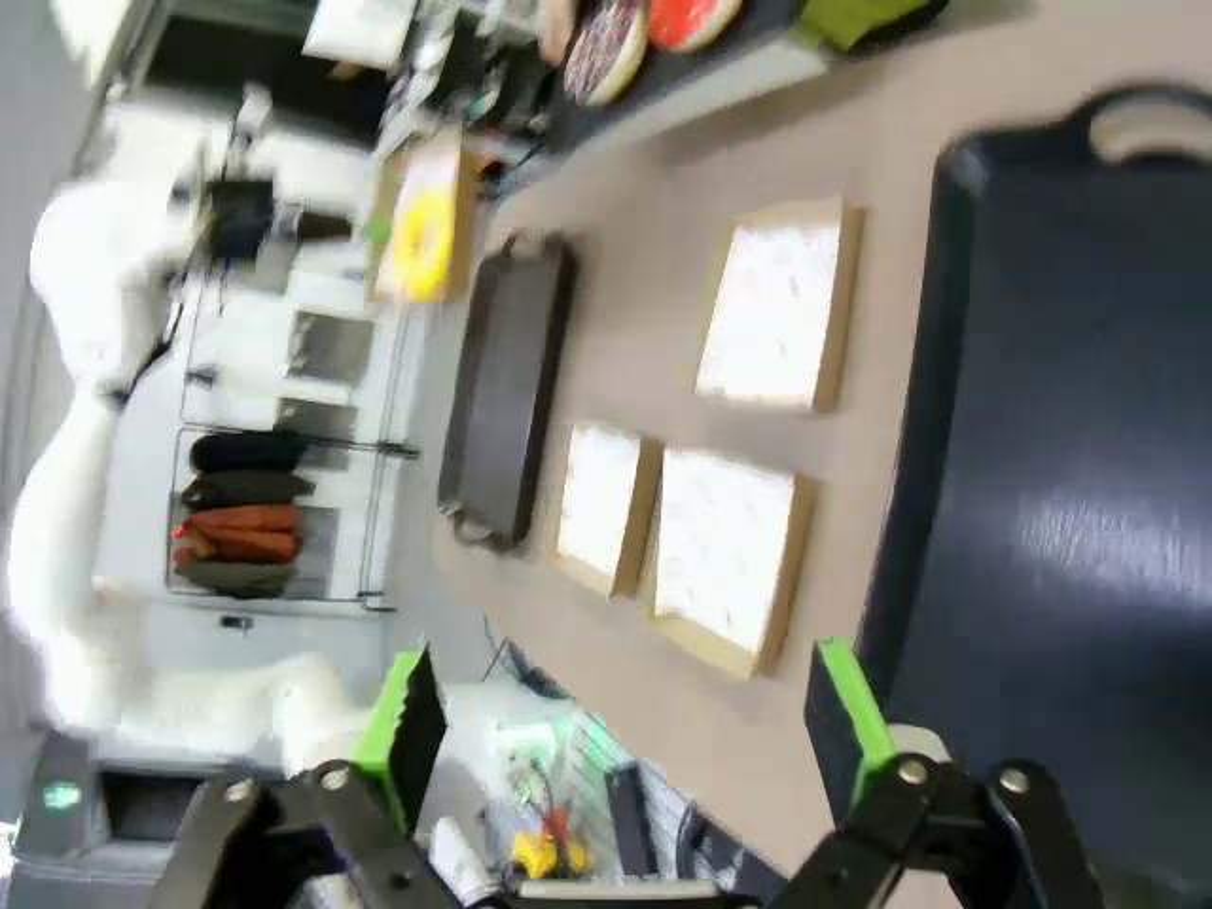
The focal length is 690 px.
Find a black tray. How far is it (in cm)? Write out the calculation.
Pixel: (523, 283)
Opposite edges: (476, 544), (531, 238)
Span in the image = sqrt((531 - 476)^2 + (544 - 238)^2) = 311 px
Real span ≈ 41.7 cm
Distance from the camera = focal length * real span / span in the image = 690 * 41.7 / 311 = 92.5 cm
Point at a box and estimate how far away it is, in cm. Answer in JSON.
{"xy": [781, 292], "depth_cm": 48.3}
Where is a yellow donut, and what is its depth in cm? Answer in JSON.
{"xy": [423, 241], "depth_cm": 54.7}
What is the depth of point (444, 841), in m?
1.145
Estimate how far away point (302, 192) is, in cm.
355.9
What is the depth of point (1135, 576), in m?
0.262
